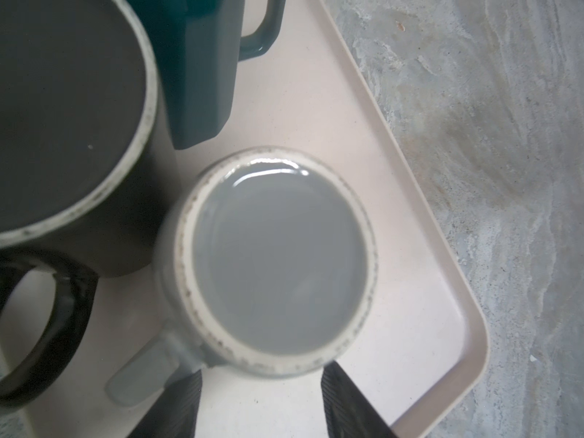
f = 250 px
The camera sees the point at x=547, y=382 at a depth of 0.22 m.
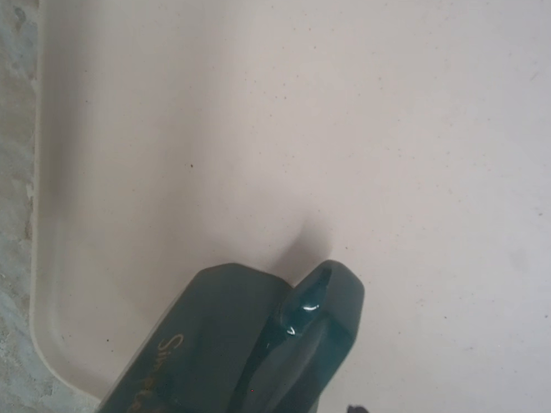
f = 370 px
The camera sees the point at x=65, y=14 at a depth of 0.16 m.
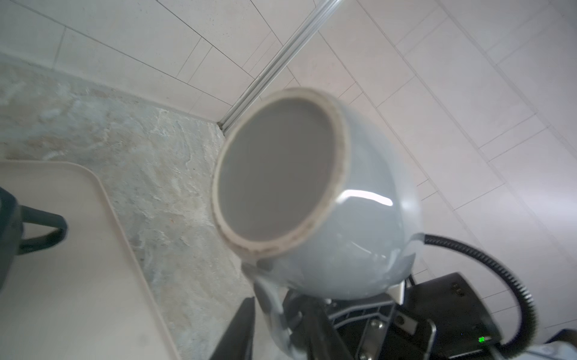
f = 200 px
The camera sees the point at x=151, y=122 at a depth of 0.47 m.
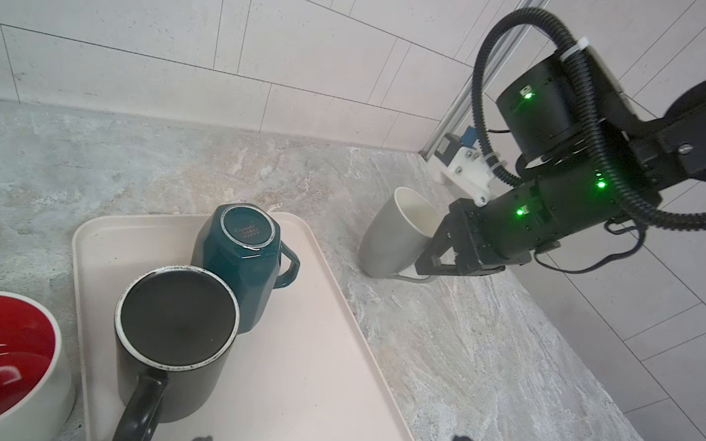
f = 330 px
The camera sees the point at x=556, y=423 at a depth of 0.45 m.
